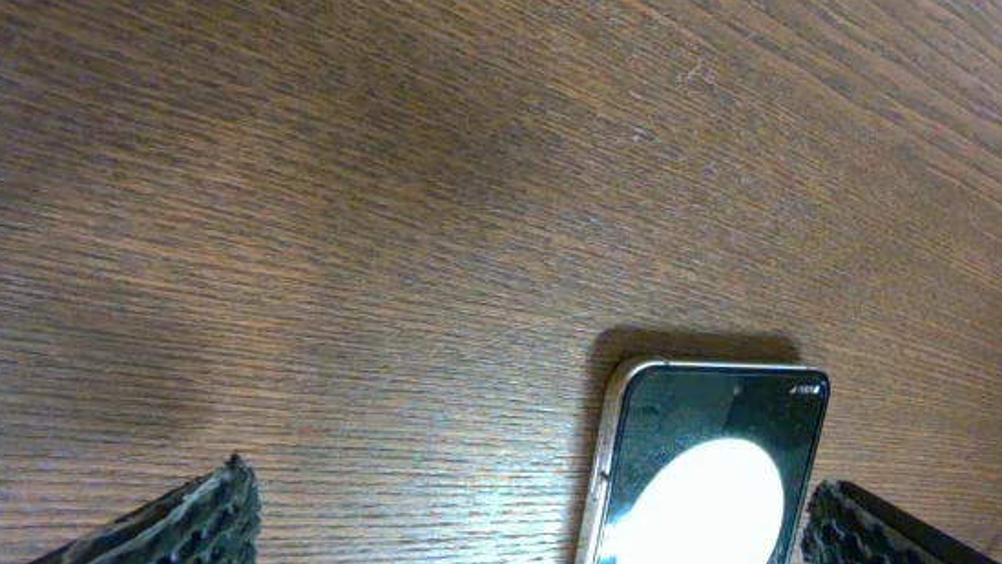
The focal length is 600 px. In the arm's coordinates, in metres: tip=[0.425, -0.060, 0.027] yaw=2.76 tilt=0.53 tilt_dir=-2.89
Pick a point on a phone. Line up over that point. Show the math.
Phone: pixel (712, 424)
Going straight down, the gripper lands at: (461, 423)
Error right in the image ~ 0.065 m
Error up in the image ~ -0.007 m
Image right, in the arm's axes = (cos(yaw), sin(yaw)) = (cos(2.76), sin(2.76)) = (-0.928, 0.372)
Image up, in the arm's axes = (-sin(yaw), cos(yaw)) = (-0.372, -0.928)
Move = error right * image right + error up * image up = 0.065 * (-0.928, 0.372) + (-0.007) * (-0.372, -0.928) = (-0.058, 0.031) m
Target = tip + move = (0.425, -0.060) + (-0.058, 0.031) = (0.367, -0.029) m
Distance to move = sqrt((-0.058)**2 + 0.031**2) = 0.066 m
Lined up to begin with (within 0.02 m)? 0.066 >= 0.02, so no
